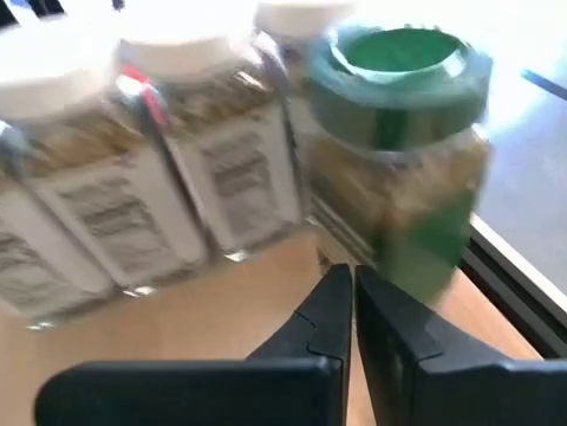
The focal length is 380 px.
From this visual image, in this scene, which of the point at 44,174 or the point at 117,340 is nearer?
the point at 44,174

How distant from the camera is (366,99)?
7.8cm

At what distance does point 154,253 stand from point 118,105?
0.213ft

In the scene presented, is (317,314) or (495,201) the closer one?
(317,314)

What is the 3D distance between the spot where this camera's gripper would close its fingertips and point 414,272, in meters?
0.02

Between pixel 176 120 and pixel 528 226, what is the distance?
1292 millimetres

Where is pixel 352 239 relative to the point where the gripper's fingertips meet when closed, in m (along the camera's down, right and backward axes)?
(-0.011, 0.000, -0.003)

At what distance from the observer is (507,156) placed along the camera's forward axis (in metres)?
1.36

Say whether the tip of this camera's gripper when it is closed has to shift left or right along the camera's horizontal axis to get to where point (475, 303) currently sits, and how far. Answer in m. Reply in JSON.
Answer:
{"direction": "right", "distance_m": 0.060}

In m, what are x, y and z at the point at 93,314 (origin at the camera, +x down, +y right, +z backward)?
(0.046, -0.085, -0.180)

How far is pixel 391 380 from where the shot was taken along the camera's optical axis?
2.65 inches

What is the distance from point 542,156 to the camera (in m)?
1.33

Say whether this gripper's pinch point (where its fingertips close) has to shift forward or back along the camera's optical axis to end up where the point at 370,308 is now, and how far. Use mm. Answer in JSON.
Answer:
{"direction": "back", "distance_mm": 27}

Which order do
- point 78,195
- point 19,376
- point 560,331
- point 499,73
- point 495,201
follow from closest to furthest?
point 78,195, point 560,331, point 19,376, point 495,201, point 499,73

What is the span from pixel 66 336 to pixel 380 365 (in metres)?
0.15

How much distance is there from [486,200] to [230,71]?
1.31 metres

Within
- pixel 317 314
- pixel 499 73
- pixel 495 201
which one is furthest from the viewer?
pixel 499 73

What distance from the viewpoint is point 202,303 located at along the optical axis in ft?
0.58

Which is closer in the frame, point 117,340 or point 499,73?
point 117,340

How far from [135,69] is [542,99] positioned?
1891mm

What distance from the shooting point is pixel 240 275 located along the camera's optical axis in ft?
0.60

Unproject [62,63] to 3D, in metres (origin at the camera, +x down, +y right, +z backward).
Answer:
(-0.041, -0.060, -0.110)

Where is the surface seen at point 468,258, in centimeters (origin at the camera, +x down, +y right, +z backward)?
(2.4, 9.8, -19.4)

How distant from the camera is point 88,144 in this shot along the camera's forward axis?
0.13 m

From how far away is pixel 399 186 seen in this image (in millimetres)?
88

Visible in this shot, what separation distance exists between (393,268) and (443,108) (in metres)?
0.05

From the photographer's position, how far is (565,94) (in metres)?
1.56
